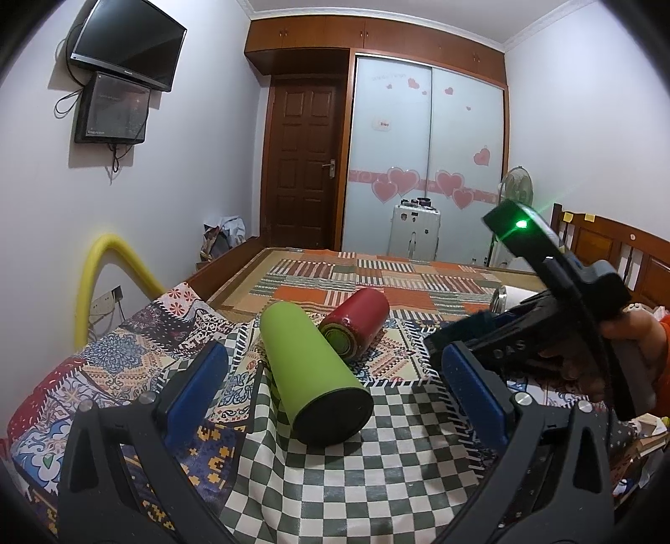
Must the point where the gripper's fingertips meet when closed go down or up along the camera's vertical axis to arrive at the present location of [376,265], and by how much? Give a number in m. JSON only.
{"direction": "up", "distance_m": 0.057}

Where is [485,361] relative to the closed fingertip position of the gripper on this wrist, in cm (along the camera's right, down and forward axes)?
(10.2, 2.7, 1.4)

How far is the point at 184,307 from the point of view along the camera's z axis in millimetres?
553

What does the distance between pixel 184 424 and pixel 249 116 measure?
283.1 cm

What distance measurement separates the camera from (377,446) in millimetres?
172

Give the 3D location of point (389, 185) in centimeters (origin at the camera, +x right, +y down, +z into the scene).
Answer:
(45.6, -71.6, 208.2)

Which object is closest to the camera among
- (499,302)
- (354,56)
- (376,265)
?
(499,302)

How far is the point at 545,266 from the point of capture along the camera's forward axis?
0.402 feet

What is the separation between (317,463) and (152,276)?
1.39 meters

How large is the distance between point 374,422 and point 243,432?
11.4cm

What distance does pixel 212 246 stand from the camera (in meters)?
1.73

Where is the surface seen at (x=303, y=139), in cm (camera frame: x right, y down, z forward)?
(-34.5, -140.3, 252.4)

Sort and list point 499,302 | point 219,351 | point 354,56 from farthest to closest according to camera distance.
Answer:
1. point 354,56
2. point 499,302
3. point 219,351

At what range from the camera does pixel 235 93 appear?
178.1 centimetres

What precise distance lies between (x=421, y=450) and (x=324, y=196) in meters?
2.71

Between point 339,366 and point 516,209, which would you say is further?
point 339,366

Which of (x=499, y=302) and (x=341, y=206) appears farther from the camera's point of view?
(x=341, y=206)

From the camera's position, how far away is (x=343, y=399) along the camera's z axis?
6.32 inches

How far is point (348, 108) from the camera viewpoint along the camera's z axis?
1.85m

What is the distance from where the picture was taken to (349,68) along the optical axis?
1706mm

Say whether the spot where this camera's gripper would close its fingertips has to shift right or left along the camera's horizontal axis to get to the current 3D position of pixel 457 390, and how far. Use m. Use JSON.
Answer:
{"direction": "right", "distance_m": 0.050}

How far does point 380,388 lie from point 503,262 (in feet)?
7.55

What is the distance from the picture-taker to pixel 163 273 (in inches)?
50.47

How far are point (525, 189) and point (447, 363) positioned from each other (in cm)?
206.3

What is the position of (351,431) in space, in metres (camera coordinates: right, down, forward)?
(0.012, 0.128, 0.174)

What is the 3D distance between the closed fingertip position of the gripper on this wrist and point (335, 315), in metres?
0.15

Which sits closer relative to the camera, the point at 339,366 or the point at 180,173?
the point at 339,366
